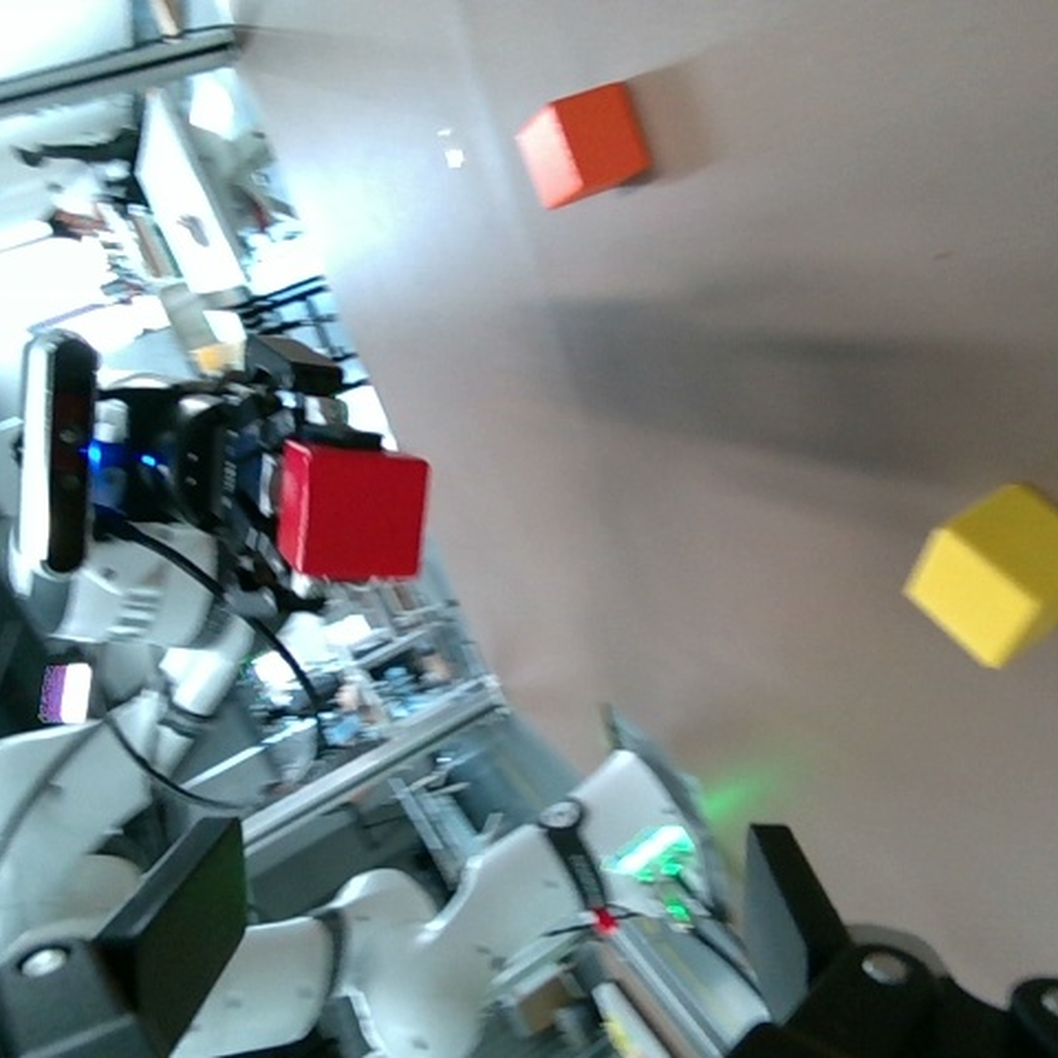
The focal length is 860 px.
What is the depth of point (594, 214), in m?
0.560
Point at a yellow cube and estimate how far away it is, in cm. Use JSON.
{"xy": [1008, 571], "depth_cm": 33.2}
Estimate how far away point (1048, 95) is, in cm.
28.2
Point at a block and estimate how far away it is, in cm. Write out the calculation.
Pixel: (583, 148)
Edges: (527, 163), (640, 126)
Span in pixels = √((640 - 527)² + (163 - 126)²) = 119 px
True span ≈ 6.9 cm
Depth = focal length × true span / span in pixels = 860 × 6.9 / 119 = 49.9 cm
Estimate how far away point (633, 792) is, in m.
0.940
